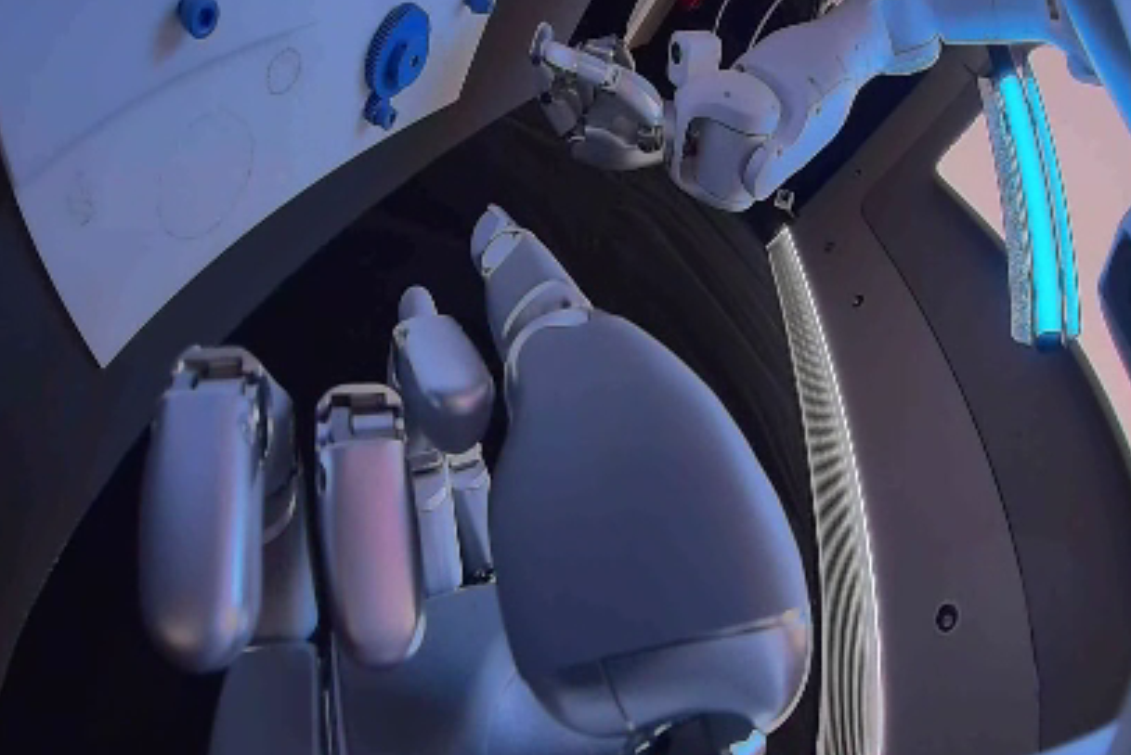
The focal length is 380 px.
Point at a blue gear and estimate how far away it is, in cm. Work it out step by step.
Position in the image: (399, 48)
Opposite edges: (365, 119), (420, 9)
Size in the image = √((420 − 365)² + (119 − 9)²) = 123 px
Actual size ≈ 7.7 cm
Distance = focal length × actual size / size in the image = 380 × 7.7 / 123 = 23.8 cm
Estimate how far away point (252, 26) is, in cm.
11.5
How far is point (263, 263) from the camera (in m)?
0.254
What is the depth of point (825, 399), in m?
1.473
